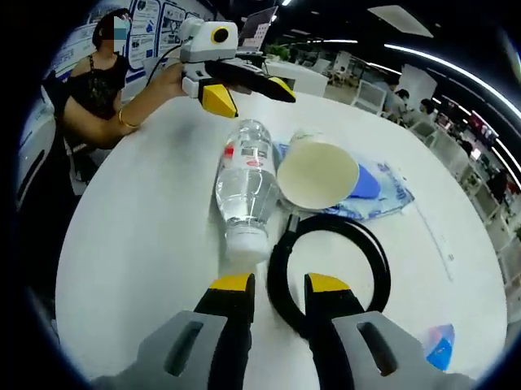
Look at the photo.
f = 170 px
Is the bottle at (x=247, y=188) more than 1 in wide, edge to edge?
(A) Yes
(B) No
(A)
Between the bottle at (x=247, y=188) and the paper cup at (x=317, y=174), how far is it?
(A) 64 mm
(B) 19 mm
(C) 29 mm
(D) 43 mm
(A)
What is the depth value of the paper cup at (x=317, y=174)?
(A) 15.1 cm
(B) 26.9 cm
(A)
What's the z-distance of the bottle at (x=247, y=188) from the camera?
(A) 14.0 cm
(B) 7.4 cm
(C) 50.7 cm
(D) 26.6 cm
(A)
